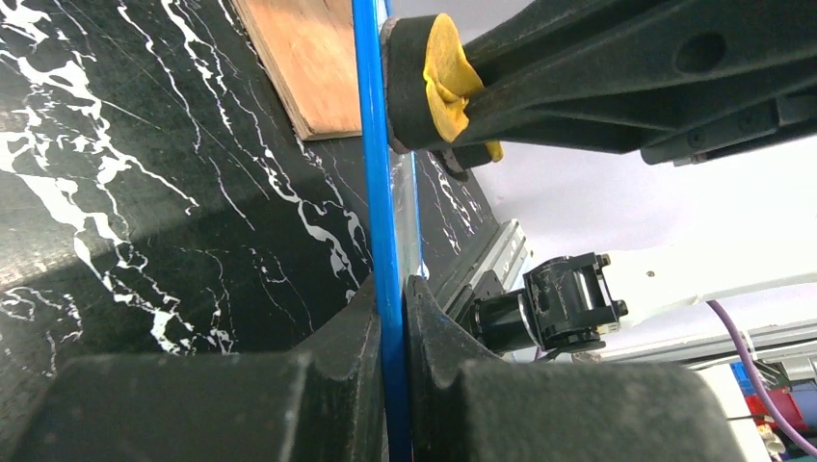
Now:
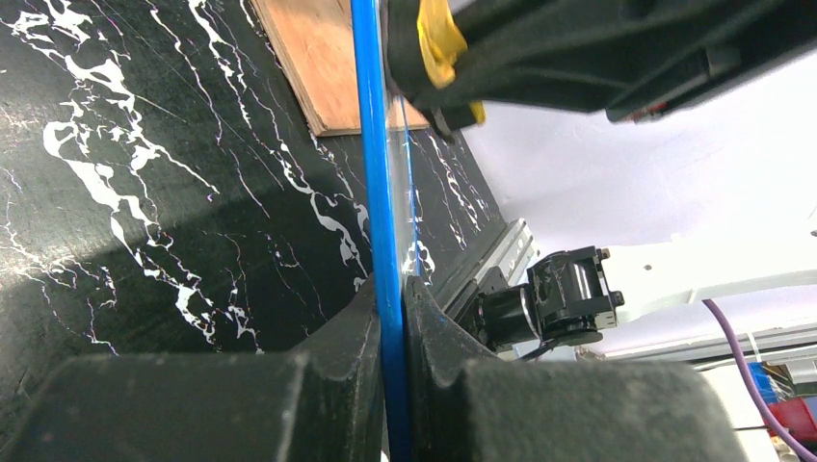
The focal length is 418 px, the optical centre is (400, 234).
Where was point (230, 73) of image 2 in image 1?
[209, 75]
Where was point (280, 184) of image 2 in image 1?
[265, 193]
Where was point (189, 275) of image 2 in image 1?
[166, 298]
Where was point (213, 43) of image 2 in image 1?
[189, 43]
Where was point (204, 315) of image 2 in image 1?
[184, 341]
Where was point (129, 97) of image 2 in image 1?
[95, 103]
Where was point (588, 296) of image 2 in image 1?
[590, 307]
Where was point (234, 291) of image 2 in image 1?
[217, 312]
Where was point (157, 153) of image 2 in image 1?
[128, 164]
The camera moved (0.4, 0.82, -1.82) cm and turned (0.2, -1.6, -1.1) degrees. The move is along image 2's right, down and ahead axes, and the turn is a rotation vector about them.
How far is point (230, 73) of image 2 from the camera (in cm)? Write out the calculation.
In image 1: (209, 75)
Lens distortion: small
Corrected for the turn = (209, 75) rotated by (-0.2, 1.6, 1.1) degrees = (226, 75)
Shift in x = 226 − 230 = -4 px, too small to triangulate
Estimated depth ≈ 31.4 cm
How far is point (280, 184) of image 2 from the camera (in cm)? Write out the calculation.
In image 1: (265, 193)
Lens distortion: small
Corrected for the turn = (265, 193) rotated by (-0.2, 1.6, 1.1) degrees = (279, 192)
Shift in y = 192 − 184 = 8 px, too small to triangulate
Estimated depth ≈ 31.7 cm
